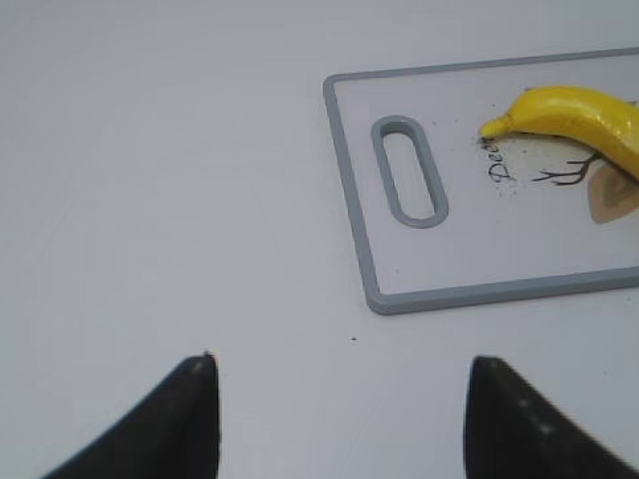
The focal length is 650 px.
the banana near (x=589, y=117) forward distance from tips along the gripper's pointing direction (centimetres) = 35
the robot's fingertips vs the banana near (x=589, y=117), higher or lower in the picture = lower
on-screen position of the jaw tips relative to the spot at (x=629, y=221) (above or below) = below
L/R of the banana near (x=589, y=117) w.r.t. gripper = right
